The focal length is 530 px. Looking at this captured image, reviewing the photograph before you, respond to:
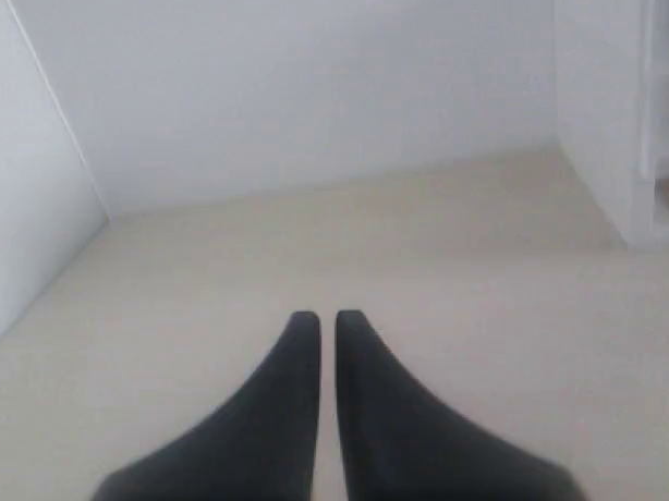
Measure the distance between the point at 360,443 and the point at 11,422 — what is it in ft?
1.41

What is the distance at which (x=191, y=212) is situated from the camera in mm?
682

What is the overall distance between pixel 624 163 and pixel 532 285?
116mm

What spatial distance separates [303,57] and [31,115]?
31.0 cm

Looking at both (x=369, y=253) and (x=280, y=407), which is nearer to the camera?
(x=280, y=407)

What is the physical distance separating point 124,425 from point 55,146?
388 mm

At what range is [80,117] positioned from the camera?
2.081ft

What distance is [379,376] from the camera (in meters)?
0.09

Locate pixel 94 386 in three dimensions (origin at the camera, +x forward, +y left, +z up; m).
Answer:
(0.426, 0.187, -0.105)

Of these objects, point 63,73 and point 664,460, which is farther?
point 63,73

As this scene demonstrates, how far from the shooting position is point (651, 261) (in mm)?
415

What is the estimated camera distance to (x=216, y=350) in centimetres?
43.5

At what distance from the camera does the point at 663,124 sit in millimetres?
369

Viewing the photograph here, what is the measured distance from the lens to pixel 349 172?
63.5cm

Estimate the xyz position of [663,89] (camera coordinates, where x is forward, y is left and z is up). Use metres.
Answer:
(0.360, -0.220, 0.108)

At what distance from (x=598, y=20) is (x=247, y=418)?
0.47m

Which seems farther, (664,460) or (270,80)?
(270,80)

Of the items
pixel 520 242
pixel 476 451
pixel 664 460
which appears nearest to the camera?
pixel 476 451

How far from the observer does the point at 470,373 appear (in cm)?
36.2

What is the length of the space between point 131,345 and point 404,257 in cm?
25.3

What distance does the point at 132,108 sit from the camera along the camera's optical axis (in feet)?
2.04

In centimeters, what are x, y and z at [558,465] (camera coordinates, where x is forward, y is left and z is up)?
(29.3, -11.8, -11.3)

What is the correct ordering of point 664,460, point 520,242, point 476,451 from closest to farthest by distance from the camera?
point 476,451
point 664,460
point 520,242
